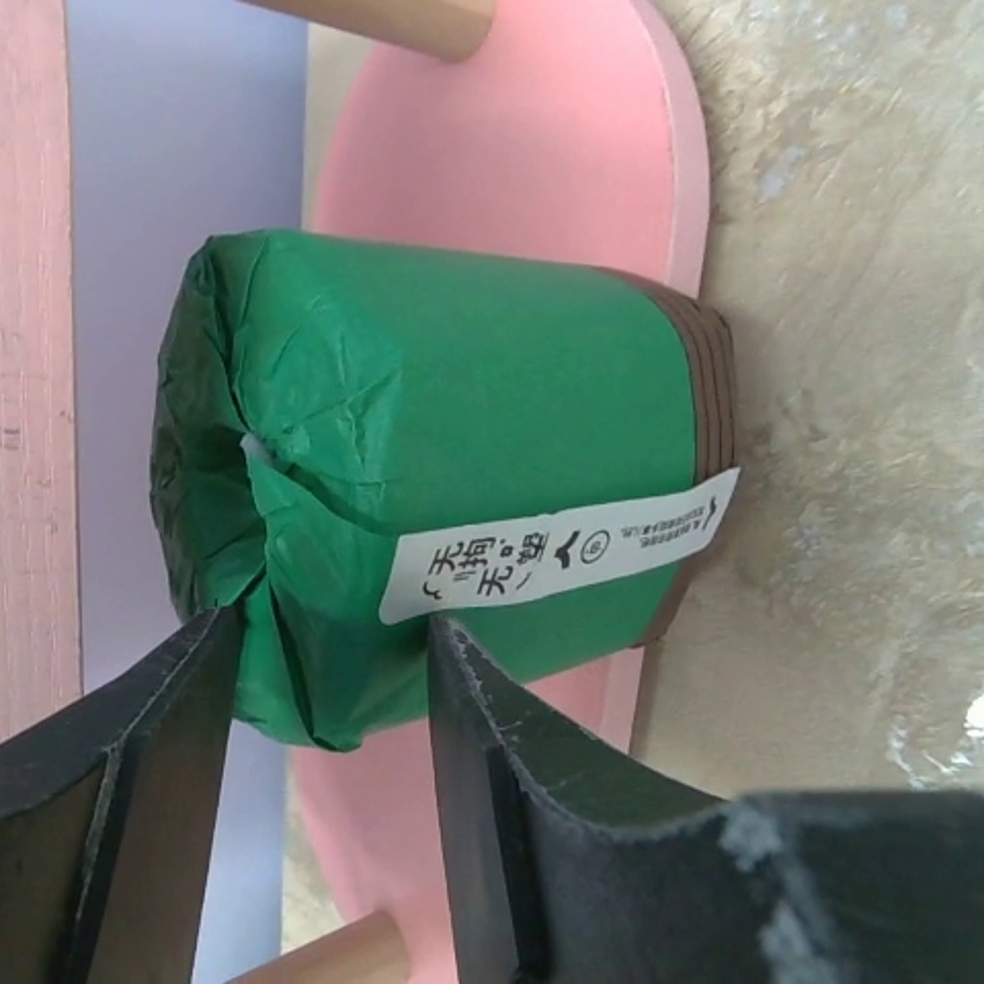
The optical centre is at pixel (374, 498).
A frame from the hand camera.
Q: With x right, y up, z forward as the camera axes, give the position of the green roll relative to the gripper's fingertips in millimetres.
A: (7, 41, -18)
